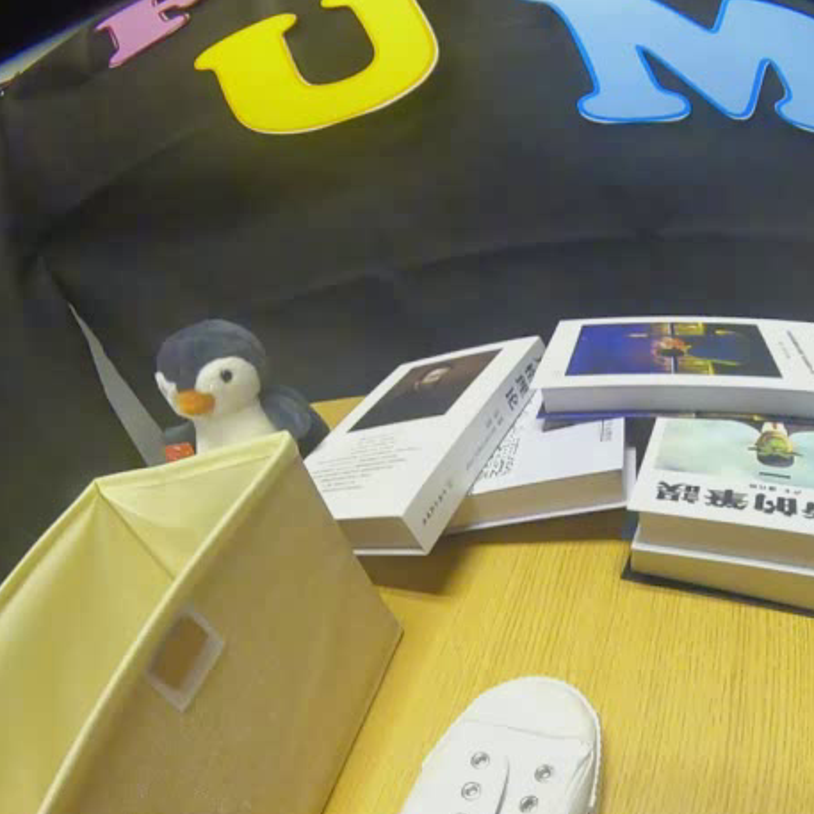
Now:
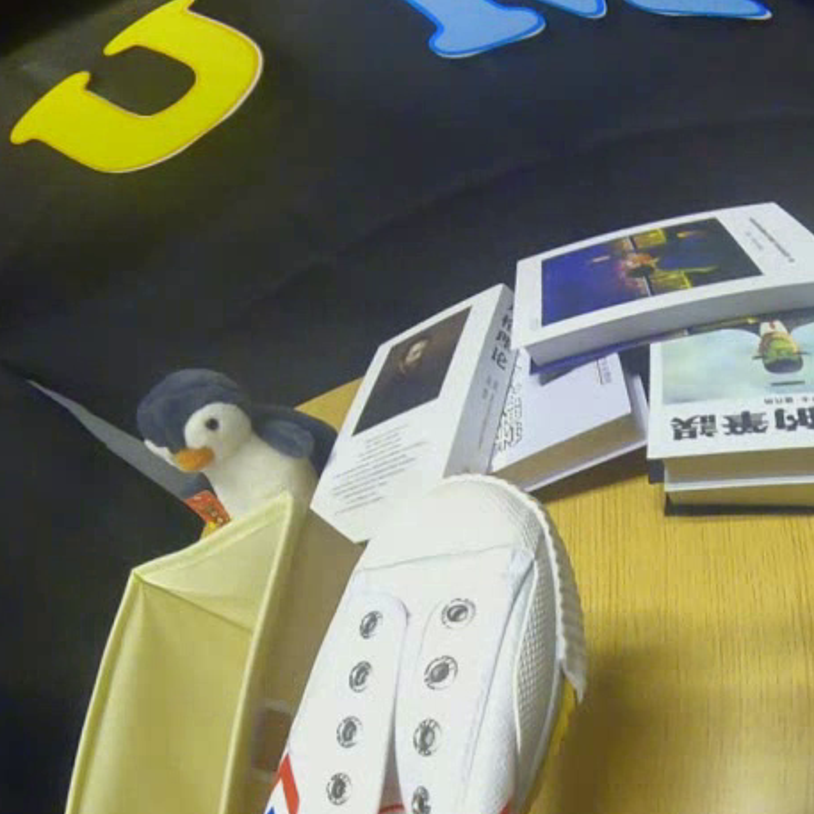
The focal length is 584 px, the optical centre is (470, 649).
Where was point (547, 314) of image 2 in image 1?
[572, 368]
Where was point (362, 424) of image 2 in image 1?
[361, 424]
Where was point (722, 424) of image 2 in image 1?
[704, 495]
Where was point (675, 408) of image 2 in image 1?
[665, 474]
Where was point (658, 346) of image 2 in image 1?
[664, 420]
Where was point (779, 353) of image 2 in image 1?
[773, 449]
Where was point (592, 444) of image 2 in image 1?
[575, 491]
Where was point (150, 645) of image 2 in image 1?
[79, 555]
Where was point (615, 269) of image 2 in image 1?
[648, 346]
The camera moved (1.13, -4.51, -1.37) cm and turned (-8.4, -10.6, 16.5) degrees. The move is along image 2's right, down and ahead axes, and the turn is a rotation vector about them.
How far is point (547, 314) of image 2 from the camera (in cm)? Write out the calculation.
In image 1: (572, 368)
Lens distortion: too large to triangulate
Depth ≈ 34.6 cm
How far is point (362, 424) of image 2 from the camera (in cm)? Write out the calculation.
In image 1: (361, 424)
Lens distortion: too large to triangulate
Depth ≈ 46.5 cm
